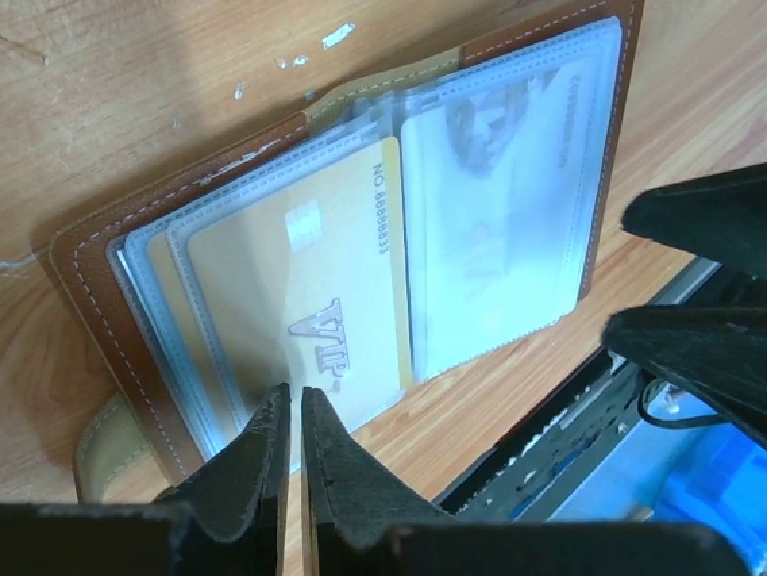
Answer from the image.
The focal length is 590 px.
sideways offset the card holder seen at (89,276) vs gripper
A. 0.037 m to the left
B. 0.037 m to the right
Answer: A. 0.037 m to the left
